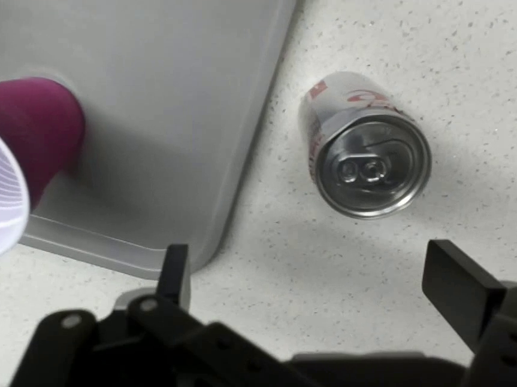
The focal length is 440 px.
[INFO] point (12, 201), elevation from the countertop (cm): 7.1
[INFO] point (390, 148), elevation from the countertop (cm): 11.0
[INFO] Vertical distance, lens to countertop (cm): 30.2
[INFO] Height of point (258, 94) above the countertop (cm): 1.8
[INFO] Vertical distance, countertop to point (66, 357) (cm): 23.8
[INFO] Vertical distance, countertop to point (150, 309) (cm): 21.8
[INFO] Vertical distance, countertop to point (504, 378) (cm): 24.3
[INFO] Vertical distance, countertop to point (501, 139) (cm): 0.0
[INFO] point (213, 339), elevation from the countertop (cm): 23.4
